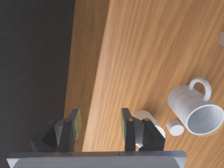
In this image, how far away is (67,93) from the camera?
53.03 inches

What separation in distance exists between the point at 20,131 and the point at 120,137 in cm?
43.1

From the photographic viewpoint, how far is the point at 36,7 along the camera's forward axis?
1.720 feet

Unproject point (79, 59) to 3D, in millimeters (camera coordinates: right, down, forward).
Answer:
(-288, -217, 1227)

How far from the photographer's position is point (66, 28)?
968 mm

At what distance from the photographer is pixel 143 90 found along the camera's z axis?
35.8 cm

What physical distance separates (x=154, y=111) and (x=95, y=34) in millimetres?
944

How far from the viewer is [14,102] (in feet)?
1.566

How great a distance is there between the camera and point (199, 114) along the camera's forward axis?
0.338 metres

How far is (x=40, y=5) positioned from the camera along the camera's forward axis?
21.75 inches

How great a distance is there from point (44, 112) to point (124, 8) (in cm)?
74.7

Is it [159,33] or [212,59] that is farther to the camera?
[212,59]

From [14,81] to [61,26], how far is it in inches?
20.45

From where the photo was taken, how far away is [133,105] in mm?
375

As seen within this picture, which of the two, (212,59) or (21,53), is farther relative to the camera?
(21,53)

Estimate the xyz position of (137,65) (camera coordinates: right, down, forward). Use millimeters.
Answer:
(61, -43, 334)

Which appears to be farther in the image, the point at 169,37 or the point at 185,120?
the point at 169,37
